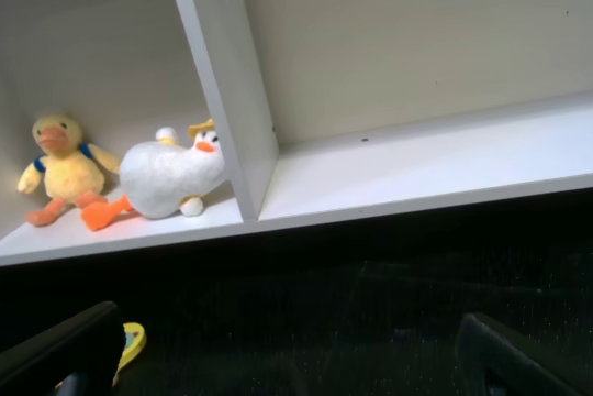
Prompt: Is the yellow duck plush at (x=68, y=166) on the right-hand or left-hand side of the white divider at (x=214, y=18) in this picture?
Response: Left.

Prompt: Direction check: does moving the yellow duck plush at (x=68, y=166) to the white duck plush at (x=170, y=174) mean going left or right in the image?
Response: Right.

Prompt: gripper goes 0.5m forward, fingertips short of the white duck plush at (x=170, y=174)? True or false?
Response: False.

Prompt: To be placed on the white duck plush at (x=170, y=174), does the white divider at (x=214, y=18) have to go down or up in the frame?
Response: Down.

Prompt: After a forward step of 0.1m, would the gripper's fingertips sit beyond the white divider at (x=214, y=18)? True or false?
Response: False.

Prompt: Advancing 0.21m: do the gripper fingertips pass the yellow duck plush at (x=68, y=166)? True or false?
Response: False.

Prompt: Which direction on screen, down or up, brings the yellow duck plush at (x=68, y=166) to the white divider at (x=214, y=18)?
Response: Up.

